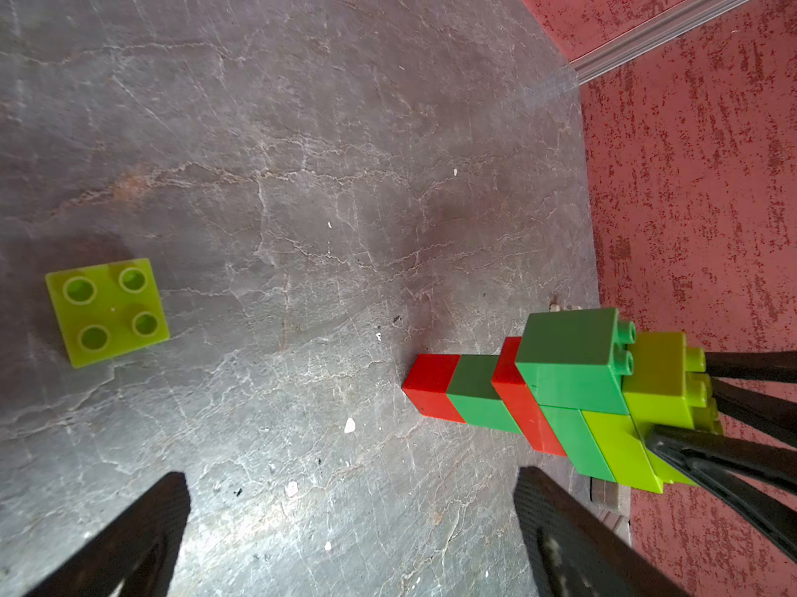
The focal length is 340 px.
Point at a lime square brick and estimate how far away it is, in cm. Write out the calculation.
Pixel: (105, 299)
Opposite edges: (95, 265), (122, 353)
Span in the image = sqrt((122 - 95)^2 + (353 - 265)^2) = 92 px
True span: about 3.1 cm
Distance = focal length * true span / span in the image = 340 * 3.1 / 92 = 11.5 cm
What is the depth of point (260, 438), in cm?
17.5
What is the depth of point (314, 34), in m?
0.222
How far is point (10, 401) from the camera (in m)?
0.117
